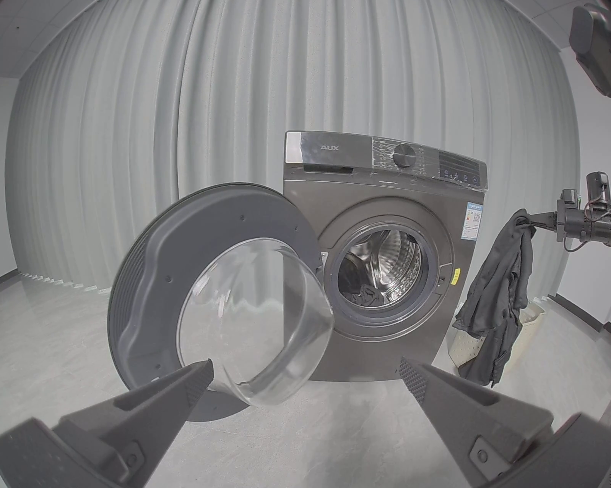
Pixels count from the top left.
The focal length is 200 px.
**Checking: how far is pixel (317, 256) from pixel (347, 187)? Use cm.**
about 19.0 cm

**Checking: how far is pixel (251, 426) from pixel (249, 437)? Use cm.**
about 4.1 cm

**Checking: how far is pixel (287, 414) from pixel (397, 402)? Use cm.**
about 41.3 cm

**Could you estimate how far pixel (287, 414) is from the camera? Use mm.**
about 525 mm

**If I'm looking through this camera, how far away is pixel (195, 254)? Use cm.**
about 22.5 cm

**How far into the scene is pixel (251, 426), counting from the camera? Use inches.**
about 18.5 in

